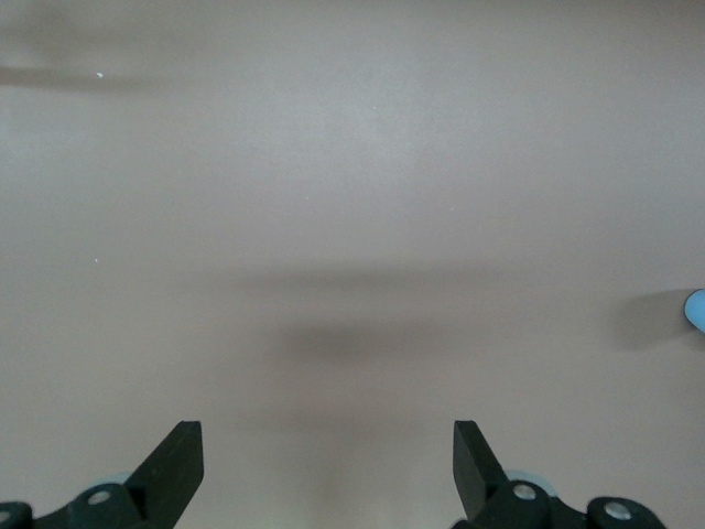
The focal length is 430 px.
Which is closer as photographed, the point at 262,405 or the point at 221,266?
the point at 221,266

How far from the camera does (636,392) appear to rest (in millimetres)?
615

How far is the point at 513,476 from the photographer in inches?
25.36

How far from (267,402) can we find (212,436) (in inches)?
4.13

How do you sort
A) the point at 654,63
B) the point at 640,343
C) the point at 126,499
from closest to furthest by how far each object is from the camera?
the point at 126,499 → the point at 654,63 → the point at 640,343

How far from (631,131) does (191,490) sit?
62.2 cm

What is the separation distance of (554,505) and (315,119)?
0.519 meters

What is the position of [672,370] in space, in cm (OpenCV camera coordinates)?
(45.4, 14.6, 60.7)

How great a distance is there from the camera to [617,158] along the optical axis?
548 mm

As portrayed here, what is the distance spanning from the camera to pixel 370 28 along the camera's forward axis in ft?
1.715

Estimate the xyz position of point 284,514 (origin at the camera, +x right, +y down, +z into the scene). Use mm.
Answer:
(-113, 387, 671)

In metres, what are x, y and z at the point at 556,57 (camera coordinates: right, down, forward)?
(0.249, -0.262, 0.524)

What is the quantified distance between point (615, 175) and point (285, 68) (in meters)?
0.446

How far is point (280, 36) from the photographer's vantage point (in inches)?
20.75

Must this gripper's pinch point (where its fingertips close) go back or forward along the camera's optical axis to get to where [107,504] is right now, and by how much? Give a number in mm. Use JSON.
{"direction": "back", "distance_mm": 63}

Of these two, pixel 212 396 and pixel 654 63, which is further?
pixel 212 396

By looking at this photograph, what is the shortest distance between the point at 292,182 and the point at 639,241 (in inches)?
18.57

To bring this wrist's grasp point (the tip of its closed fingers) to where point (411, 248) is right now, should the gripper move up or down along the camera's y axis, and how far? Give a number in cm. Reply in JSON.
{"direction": "up", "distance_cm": 9.0}

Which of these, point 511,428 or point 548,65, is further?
point 511,428

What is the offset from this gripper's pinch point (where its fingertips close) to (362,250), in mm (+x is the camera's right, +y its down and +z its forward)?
(20, -87, 416)

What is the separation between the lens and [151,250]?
1.927ft

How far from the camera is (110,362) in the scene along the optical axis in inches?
24.54

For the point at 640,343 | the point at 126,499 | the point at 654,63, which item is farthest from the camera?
the point at 640,343

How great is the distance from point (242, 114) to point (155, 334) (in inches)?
13.12

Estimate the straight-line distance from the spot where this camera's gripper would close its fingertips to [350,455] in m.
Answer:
0.530

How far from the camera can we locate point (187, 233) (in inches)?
22.88

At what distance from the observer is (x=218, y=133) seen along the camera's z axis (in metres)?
0.553
